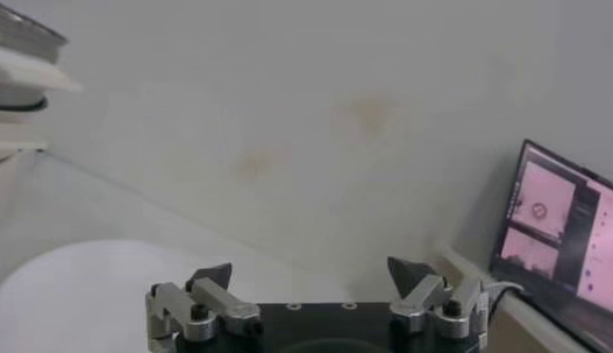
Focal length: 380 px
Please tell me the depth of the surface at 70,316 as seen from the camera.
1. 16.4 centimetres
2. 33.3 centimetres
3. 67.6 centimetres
2
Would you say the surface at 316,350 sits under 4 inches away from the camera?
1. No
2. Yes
1
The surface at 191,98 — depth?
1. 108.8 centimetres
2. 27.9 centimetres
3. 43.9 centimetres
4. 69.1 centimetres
4
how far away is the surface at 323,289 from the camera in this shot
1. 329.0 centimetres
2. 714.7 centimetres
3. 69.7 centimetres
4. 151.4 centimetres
3
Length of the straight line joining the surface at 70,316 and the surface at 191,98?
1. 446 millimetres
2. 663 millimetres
1
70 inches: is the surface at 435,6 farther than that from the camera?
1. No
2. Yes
1
